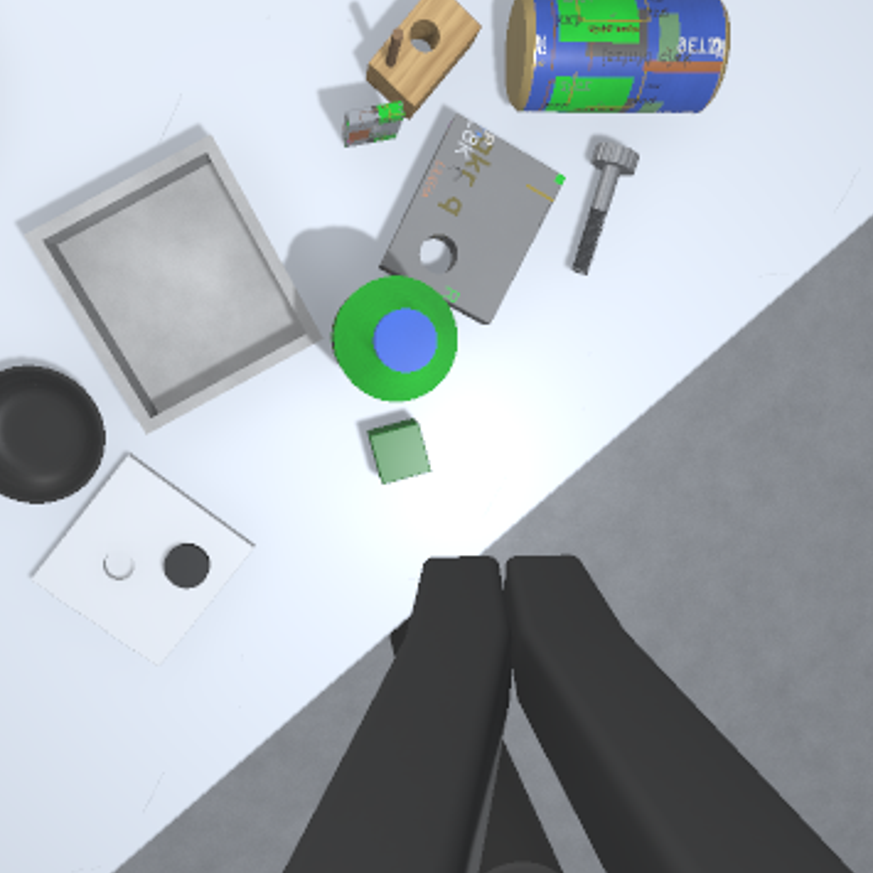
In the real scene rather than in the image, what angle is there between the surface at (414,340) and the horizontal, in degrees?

0°

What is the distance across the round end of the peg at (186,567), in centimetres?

2.9 cm

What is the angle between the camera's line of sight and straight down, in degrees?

10°

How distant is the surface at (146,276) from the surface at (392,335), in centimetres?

21.8 cm

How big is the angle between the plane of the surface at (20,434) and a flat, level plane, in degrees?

0°

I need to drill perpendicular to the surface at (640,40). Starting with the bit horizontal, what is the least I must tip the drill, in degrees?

86°

